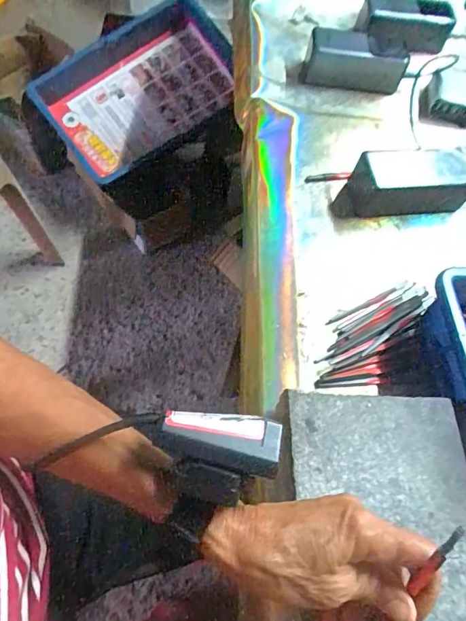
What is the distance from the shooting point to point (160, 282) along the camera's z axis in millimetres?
1018

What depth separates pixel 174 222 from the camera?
1013mm

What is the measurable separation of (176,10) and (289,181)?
66.8cm

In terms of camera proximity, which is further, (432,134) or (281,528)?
(432,134)

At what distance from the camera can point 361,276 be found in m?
0.459

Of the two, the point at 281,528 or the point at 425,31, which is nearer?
the point at 281,528

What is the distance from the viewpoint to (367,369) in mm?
408

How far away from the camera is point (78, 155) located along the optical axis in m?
0.988

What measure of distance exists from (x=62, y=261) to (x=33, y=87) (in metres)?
0.370

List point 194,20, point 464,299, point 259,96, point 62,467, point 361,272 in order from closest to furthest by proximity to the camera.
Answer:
point 62,467, point 464,299, point 361,272, point 259,96, point 194,20

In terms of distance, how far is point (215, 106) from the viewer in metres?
0.977

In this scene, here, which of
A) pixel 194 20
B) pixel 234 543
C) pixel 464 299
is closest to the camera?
pixel 234 543

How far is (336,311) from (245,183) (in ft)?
0.715

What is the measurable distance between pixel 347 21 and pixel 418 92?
0.185 meters

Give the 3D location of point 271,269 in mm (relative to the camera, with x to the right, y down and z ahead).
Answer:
(41, -43, 463)

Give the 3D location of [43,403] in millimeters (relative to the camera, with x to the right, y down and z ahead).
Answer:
(-109, 53, 252)

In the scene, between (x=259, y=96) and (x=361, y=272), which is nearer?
(x=361, y=272)

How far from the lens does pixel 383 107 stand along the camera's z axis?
0.606m

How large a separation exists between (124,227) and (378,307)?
0.733 m

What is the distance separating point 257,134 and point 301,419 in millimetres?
376

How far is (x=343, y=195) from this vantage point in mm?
477

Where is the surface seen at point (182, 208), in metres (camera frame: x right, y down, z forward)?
(-0.116, -0.234, 1.004)

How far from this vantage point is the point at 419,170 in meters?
0.460
